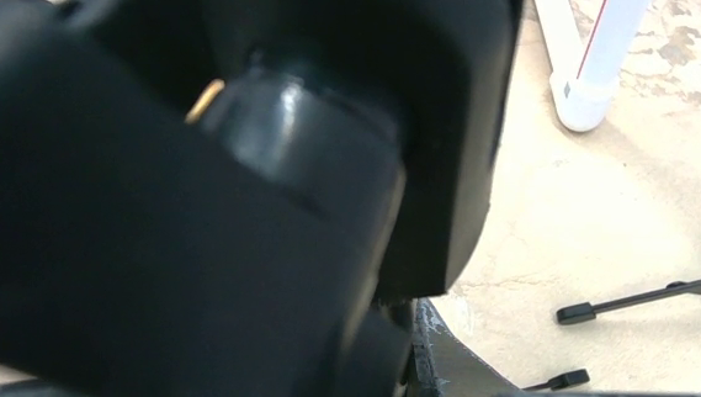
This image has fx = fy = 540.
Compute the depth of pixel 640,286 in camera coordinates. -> 12.7 inches
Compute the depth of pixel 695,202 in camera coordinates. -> 13.6 inches
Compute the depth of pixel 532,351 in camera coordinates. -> 12.2 inches
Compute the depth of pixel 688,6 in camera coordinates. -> 17.2 inches
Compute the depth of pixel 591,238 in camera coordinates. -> 13.4 inches
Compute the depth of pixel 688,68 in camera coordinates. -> 15.9 inches
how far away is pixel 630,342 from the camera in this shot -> 12.1 inches
